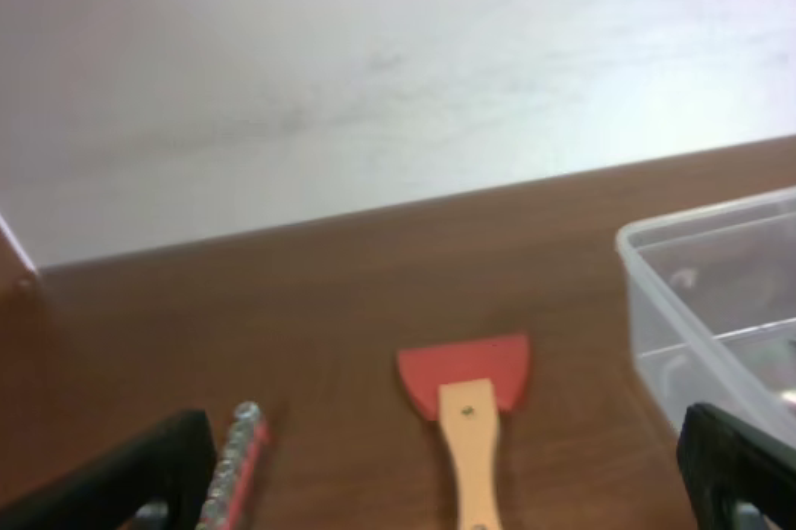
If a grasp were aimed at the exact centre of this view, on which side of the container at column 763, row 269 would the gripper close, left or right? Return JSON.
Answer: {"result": "left"}
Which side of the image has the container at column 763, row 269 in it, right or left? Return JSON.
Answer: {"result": "right"}
